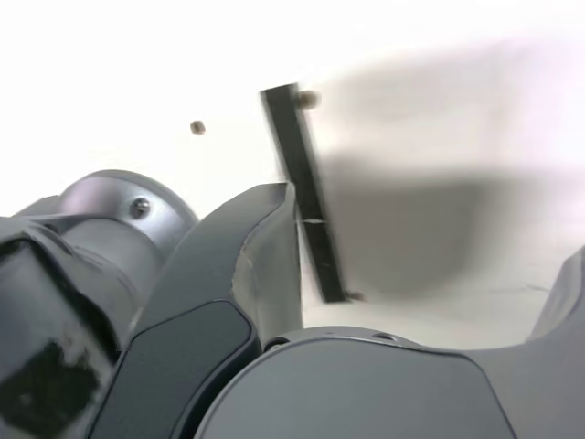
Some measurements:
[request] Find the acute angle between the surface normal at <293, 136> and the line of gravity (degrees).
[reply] 0 deg
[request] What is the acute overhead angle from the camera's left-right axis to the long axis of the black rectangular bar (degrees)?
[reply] 74 deg
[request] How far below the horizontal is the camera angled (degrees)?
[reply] 58 deg
